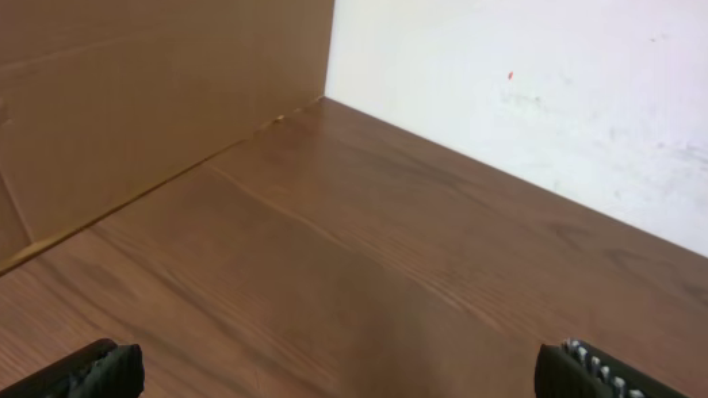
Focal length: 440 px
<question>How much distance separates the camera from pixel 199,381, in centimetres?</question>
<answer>Pixel 199,381 sits about 42.4 centimetres away.</answer>
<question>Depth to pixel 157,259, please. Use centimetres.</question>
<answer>53.5 centimetres.</answer>
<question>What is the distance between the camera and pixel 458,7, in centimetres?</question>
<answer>Roughly 71.6 centimetres.</answer>
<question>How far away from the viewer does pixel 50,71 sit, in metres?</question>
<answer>0.441 metres.</answer>
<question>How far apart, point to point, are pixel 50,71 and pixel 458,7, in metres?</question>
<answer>Close to 0.578 metres.</answer>
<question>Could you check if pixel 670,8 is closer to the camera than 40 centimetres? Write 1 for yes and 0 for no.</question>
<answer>0</answer>
